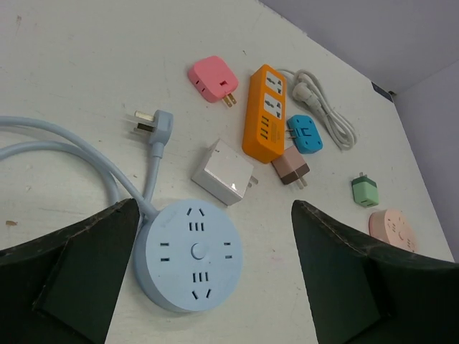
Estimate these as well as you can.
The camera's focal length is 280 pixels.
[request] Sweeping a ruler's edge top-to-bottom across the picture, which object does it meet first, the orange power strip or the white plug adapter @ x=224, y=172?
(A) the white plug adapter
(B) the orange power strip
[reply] B
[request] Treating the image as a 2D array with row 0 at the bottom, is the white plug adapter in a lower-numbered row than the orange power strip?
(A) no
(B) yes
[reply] B
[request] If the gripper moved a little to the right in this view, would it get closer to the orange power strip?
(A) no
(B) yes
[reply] B
